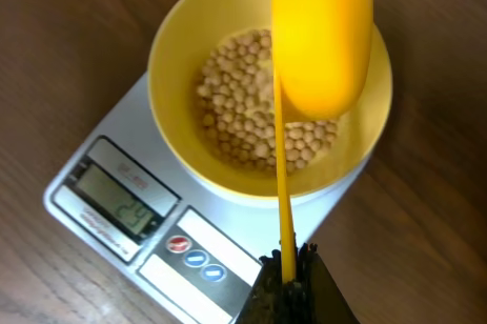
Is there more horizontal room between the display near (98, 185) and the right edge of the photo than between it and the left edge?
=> yes
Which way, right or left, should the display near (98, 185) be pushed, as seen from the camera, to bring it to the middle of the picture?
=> right
